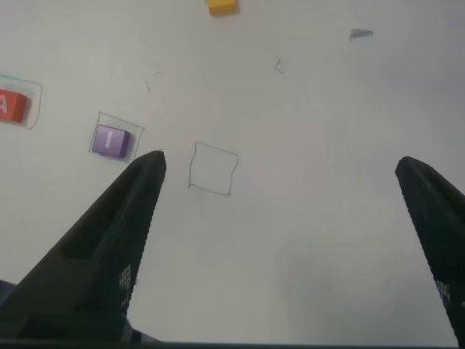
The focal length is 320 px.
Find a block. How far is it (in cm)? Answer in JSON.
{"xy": [5, 102], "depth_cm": 32.0}
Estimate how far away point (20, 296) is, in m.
0.07
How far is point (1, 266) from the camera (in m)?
0.33
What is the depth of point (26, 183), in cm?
33.3
